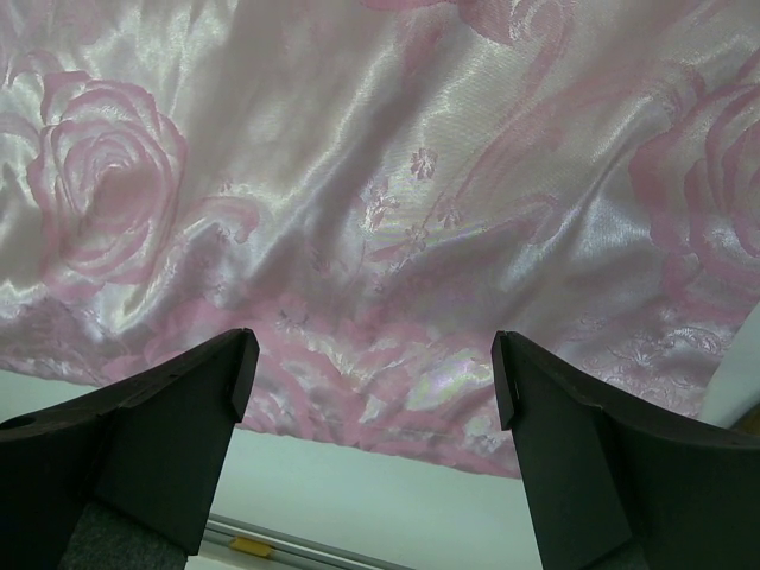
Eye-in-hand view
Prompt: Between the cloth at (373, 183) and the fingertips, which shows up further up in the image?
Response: the cloth at (373, 183)

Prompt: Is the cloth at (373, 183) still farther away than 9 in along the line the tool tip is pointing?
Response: no

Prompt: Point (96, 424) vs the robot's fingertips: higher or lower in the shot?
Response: lower

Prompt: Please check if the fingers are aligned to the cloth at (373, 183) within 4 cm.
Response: yes

